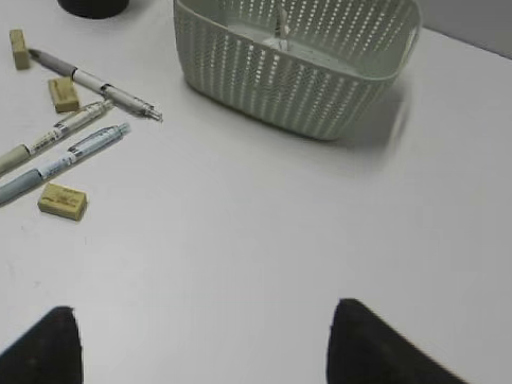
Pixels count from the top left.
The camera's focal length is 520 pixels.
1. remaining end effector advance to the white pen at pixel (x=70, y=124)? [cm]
About 35.5 centimeters along the axis.
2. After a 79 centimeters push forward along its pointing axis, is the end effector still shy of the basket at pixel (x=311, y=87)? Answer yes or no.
no
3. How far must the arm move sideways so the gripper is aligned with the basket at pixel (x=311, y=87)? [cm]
Close to 9.2 centimeters right.
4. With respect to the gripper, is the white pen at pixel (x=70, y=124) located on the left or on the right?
My answer: left.
